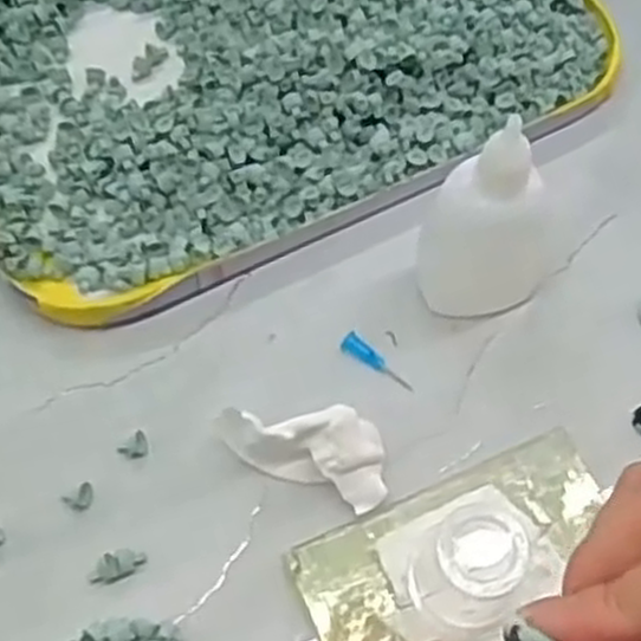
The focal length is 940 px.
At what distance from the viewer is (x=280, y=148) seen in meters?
0.37

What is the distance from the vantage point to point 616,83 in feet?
1.31

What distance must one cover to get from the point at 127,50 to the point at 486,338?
19.7 cm

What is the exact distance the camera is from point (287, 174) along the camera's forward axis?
0.37 metres

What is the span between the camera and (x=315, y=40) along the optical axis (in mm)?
377

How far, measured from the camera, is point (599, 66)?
39.7 cm

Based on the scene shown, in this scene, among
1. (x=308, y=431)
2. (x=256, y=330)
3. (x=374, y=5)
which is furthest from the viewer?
(x=374, y=5)

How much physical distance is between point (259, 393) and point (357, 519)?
59 millimetres

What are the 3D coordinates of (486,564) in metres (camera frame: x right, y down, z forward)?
(0.048, 0.070, 0.265)

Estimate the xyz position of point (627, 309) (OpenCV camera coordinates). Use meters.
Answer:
(0.116, -0.004, 0.352)

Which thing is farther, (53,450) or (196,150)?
(196,150)

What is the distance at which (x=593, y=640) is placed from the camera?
0.662 feet

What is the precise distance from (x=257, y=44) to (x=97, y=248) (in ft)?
0.34

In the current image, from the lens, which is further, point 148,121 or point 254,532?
point 148,121

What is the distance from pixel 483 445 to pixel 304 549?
7.3cm

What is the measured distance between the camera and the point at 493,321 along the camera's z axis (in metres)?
0.35

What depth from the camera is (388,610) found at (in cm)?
29.5

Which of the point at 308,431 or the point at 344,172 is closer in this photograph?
the point at 308,431

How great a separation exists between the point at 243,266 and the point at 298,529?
0.10m

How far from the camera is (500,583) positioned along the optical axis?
263 millimetres

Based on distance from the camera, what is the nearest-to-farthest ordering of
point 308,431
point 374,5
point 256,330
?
point 308,431 → point 256,330 → point 374,5

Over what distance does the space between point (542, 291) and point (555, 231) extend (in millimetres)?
27

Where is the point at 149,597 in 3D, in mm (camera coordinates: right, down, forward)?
(-55, 90, 304)
